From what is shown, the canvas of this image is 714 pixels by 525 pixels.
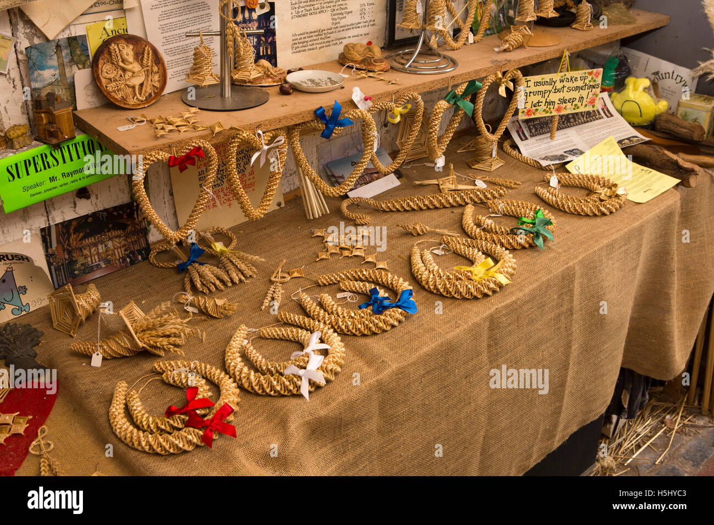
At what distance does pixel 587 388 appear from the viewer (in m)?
1.79

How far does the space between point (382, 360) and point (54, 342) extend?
683 mm

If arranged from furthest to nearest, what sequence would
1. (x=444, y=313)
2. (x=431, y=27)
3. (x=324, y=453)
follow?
(x=431, y=27)
(x=444, y=313)
(x=324, y=453)

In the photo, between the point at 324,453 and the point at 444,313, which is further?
the point at 444,313

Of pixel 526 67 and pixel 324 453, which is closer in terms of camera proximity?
pixel 324 453

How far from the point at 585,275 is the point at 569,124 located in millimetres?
825

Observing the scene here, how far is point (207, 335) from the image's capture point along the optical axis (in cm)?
135

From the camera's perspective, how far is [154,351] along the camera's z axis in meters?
1.27

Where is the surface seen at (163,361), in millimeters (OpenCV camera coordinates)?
(-379, 194, 1253)

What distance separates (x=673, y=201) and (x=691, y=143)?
15.7 inches

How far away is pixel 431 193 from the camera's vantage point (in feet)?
6.37

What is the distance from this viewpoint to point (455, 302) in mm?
1454

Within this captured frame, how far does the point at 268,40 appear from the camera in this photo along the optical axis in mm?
1632

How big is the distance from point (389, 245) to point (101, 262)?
28.0 inches

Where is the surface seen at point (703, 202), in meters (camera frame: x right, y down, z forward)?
(1.07, -0.19, 1.98)

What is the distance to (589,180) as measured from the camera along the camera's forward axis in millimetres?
1944

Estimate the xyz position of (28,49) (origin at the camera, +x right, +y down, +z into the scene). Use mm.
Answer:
(-648, -419, 1262)

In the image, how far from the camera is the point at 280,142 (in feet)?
4.80

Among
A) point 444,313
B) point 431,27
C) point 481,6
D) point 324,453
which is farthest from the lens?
point 481,6

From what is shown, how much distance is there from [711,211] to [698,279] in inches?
8.6

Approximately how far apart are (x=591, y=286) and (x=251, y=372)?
94cm

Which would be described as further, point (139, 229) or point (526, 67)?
point (526, 67)

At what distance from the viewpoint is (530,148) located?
2172 millimetres
